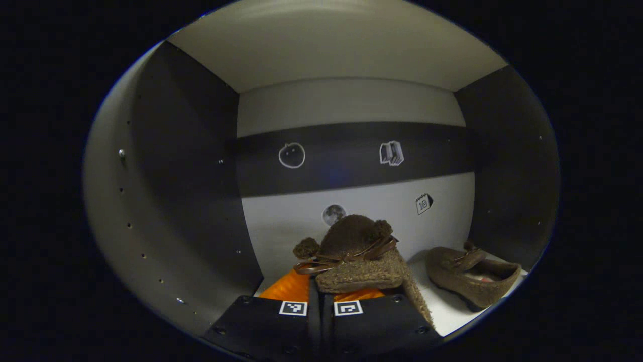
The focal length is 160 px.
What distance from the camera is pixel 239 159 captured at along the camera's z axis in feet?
0.89

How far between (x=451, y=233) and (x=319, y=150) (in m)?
0.36

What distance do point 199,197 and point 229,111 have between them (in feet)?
0.62

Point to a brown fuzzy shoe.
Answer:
[359, 259]

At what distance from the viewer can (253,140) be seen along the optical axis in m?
0.27

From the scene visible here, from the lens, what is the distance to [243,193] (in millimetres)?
275

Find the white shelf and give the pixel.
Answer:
[451,309]

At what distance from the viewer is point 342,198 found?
10.64 inches

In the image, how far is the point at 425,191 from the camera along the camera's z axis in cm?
26.5

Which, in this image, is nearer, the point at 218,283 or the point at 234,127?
the point at 218,283

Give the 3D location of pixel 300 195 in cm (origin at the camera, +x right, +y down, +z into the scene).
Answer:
(-3.7, 2.2, 27.2)

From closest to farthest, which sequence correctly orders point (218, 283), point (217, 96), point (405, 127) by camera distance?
point (218, 283)
point (217, 96)
point (405, 127)

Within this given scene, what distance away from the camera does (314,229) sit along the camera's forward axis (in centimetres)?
27.5

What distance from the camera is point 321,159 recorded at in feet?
0.88

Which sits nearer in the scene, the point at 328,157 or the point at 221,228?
the point at 221,228

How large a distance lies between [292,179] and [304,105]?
15.6 centimetres

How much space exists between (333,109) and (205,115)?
21.7 cm

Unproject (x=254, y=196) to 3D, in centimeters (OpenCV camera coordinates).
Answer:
(-12.3, 2.6, 27.5)

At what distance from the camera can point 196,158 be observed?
0.524ft
